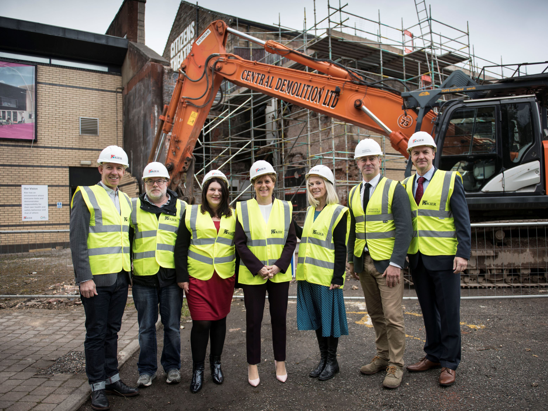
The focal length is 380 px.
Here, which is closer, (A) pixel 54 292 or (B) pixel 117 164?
(B) pixel 117 164

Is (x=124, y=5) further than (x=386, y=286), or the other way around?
(x=124, y=5)

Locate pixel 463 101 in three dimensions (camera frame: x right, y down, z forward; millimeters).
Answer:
(3252, -1794, 6423)

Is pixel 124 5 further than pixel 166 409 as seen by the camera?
Yes

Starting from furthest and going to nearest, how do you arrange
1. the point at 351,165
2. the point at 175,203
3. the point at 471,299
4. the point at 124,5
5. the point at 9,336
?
1. the point at 124,5
2. the point at 351,165
3. the point at 471,299
4. the point at 9,336
5. the point at 175,203

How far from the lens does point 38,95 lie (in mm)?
14133

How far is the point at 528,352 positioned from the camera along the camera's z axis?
12.9 ft

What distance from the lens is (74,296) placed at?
630 cm

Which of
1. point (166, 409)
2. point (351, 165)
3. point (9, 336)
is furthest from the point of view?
point (351, 165)

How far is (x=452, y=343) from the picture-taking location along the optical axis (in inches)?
132

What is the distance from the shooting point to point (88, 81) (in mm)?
14928

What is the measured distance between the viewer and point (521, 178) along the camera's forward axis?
6.29 meters

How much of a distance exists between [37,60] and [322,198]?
49.0 ft

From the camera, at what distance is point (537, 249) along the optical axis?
644 cm

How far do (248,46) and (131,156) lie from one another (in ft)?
27.6

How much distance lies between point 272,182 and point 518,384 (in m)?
2.81

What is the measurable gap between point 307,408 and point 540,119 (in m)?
6.71

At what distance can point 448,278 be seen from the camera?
340 centimetres

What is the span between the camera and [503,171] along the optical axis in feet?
20.8

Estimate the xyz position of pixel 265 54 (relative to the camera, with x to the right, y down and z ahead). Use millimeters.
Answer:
(-401, -7152, 17889)

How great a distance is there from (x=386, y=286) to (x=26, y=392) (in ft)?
10.8

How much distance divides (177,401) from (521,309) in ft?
16.5

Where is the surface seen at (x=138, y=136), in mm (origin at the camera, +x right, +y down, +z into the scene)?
(-4822, -2449, 13630)
